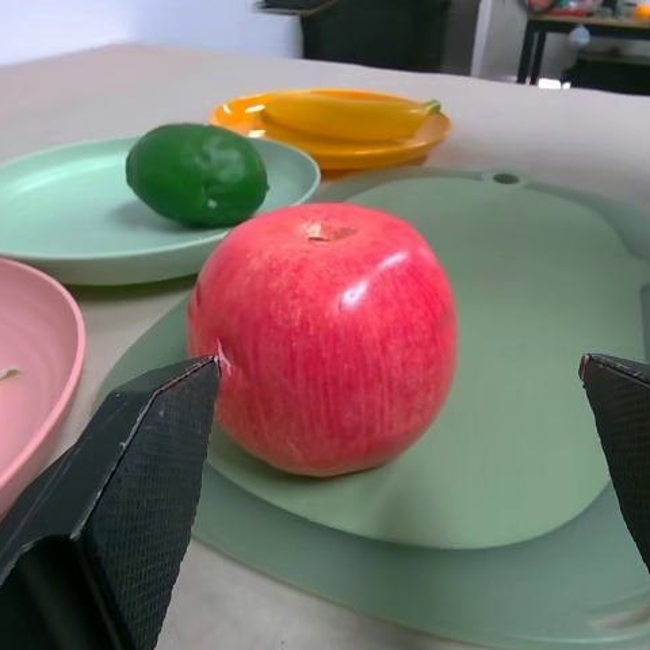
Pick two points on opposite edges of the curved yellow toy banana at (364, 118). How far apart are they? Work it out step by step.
Physical size ~ 14.3 cm
Edge pixels: (263, 112), (424, 123)
Size in the image = sqrt((424 - 263)**2 + (123 - 112)**2) = 161 px
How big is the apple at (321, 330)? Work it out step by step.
Physical size ~ 7.9 cm
Edge pixels: (321, 203), (321, 475)
Size in the image = 475 - 203 = 272 px
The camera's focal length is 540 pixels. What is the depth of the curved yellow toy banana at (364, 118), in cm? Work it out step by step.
Distance from the camera = focal length * physical size / size in the image = 540 * 14.3 / 161 = 48.0 cm
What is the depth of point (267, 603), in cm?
13.0
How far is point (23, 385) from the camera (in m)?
0.184
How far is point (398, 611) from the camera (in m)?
0.128
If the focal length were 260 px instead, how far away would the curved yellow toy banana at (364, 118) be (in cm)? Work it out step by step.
Distance from the camera = focal length * physical size / size in the image = 260 * 14.3 / 161 = 23.1 cm
